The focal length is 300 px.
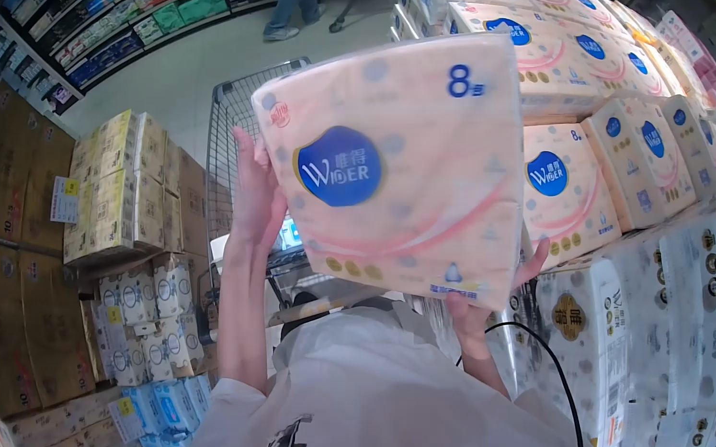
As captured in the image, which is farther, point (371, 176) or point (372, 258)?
point (372, 258)

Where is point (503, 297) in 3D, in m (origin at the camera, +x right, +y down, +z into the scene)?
(0.135, 0.067, 0.245)

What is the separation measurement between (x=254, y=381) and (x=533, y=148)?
1.893ft

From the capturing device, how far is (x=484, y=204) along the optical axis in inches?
8.47

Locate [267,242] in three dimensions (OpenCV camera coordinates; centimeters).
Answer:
(-10.5, 2.1, 33.3)

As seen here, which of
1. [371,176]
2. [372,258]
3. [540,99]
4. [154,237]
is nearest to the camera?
[371,176]

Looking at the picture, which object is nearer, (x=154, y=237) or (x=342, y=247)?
(x=342, y=247)

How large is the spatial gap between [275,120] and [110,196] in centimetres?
65.6

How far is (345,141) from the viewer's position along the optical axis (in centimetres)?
25.4

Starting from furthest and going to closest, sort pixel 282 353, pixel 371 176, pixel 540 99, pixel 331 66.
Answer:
pixel 282 353
pixel 540 99
pixel 371 176
pixel 331 66

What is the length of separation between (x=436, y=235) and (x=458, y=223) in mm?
26

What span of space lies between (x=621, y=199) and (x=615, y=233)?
0.234ft

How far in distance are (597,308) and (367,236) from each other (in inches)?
13.50

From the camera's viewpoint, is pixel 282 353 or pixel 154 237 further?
pixel 154 237

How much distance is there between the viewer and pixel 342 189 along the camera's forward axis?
28.3 centimetres

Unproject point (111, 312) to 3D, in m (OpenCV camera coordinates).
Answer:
(-0.788, 0.253, 0.654)

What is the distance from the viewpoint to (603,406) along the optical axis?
0.856 feet

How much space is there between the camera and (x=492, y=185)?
204 millimetres

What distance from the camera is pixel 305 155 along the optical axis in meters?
0.287

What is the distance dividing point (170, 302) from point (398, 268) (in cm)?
83.6

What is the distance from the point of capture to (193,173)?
43.13 inches

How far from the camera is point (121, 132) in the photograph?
618 mm

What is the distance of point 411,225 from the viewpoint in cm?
26.5
